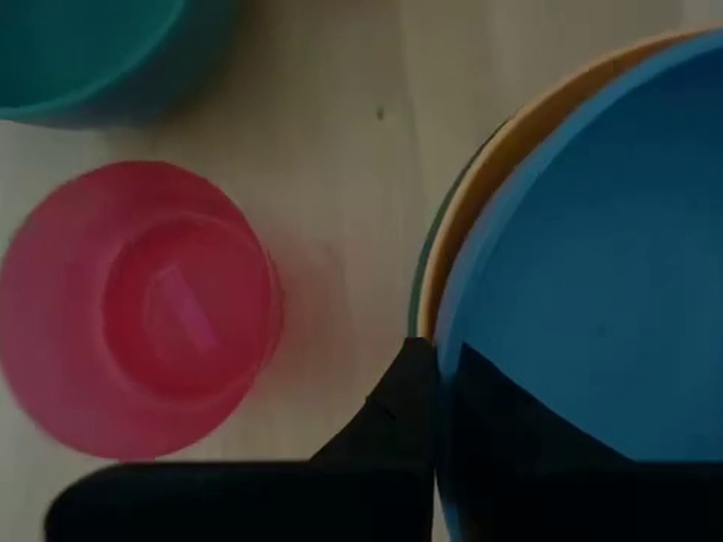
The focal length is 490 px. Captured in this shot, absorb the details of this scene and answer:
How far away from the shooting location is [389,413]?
70 mm

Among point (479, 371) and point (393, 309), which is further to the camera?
point (393, 309)

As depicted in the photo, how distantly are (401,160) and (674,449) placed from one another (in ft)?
0.52

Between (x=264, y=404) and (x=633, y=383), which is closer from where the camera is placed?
(x=633, y=383)

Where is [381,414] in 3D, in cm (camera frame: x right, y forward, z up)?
(0.3, 6.9, -2.1)

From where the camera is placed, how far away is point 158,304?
0.800 ft

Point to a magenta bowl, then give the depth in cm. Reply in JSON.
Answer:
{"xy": [137, 307], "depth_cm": 24.5}

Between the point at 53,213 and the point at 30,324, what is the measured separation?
0.05 meters

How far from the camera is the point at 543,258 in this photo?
12.0cm

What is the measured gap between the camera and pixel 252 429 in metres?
0.23

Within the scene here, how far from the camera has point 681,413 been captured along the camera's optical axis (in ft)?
0.43

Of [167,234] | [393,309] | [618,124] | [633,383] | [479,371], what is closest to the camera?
[479,371]

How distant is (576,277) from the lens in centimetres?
12.4

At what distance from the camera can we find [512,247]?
116 millimetres

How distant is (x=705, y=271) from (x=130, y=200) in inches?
8.84

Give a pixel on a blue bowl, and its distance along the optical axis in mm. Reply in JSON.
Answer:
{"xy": [668, 258], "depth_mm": 126}

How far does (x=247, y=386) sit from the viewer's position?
0.23 metres

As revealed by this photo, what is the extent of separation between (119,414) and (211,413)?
0.04 m

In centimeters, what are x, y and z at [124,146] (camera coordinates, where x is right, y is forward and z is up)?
(-11.9, 25.5, 6.3)
